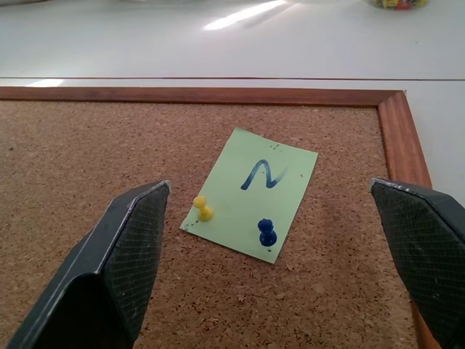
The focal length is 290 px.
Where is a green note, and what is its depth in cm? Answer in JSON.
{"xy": [252, 192], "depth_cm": 15.2}
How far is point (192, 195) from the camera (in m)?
0.156
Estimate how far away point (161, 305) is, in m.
0.119
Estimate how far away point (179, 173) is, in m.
0.167
